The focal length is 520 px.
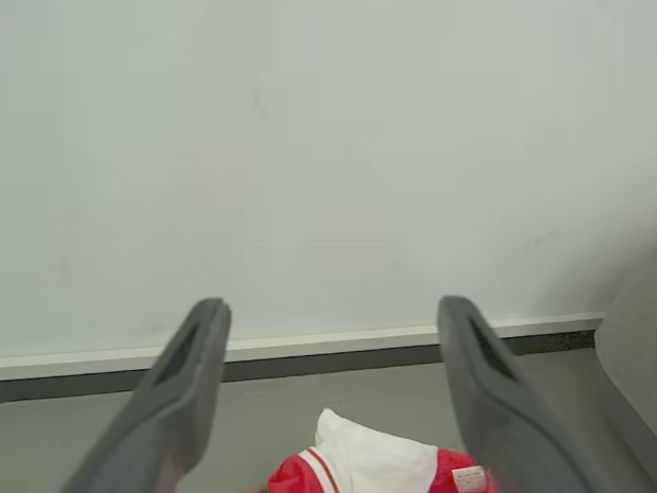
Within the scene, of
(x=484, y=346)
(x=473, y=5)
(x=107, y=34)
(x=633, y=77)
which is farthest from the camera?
(x=633, y=77)

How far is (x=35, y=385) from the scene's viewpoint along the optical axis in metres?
0.617

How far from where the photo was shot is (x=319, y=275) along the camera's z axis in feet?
2.061

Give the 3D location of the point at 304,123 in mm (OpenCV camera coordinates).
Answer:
(-24, -121, 518)

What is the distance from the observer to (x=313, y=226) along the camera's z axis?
58.7 centimetres

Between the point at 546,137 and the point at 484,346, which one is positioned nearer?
the point at 484,346

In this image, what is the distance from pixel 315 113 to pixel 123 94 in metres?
0.177

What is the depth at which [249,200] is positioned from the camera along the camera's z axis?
1.808 ft

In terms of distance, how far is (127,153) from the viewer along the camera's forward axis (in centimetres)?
49.4

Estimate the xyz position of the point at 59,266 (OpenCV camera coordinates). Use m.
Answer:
(-0.287, 0.022, 0.544)

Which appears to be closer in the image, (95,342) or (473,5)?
(473,5)

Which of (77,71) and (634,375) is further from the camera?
(634,375)

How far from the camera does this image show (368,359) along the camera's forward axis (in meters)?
0.723

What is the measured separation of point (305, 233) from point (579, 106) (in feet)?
1.087

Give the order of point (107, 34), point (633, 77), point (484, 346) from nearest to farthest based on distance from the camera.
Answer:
point (484, 346) < point (107, 34) < point (633, 77)

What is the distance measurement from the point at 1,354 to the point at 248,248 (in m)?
0.318

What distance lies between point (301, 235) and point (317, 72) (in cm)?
18.1

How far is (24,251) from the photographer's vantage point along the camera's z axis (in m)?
0.526

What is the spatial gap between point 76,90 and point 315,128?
22.0cm

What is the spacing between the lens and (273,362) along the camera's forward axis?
0.688 m

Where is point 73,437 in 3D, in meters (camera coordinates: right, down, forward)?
(-0.301, 0.225, 0.591)

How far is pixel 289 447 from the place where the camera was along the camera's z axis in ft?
2.004

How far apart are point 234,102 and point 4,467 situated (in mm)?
471
